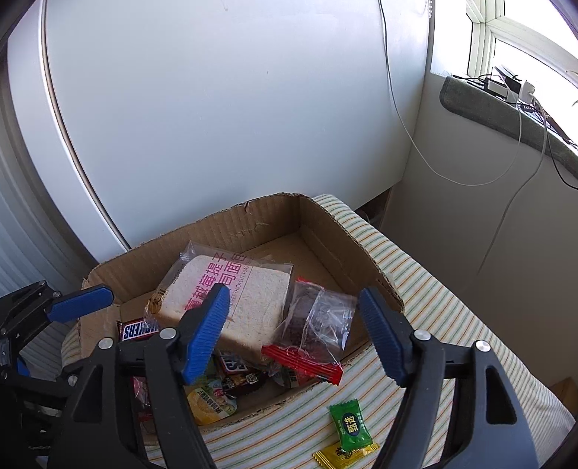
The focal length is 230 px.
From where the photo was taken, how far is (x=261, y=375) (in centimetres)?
15.7

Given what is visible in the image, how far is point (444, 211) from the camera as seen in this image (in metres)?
0.48

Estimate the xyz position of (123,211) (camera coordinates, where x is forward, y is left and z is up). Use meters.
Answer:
(0.189, 0.170, 0.022)

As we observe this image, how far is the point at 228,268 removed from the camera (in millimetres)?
184

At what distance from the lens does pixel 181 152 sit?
0.20 meters

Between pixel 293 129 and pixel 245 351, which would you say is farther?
pixel 293 129

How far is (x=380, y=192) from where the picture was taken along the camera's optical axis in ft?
1.74

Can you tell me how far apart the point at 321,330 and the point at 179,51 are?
25.2 cm

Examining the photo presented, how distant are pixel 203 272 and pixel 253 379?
0.10m

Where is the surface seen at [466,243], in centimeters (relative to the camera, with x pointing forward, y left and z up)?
(44.7, -44.4, -2.6)

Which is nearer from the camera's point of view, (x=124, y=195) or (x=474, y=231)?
(x=124, y=195)

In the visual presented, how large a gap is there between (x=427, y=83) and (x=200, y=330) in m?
0.58

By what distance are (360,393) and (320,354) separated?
0.07 meters

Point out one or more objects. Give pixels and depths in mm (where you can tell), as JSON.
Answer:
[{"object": "cardboard box", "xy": [347, 239], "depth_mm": 194}, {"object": "green candy", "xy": [350, 426]}]

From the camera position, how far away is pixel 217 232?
0.739 ft

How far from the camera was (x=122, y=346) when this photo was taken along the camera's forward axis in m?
0.07

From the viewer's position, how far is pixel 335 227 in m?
0.20

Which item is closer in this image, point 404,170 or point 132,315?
point 132,315
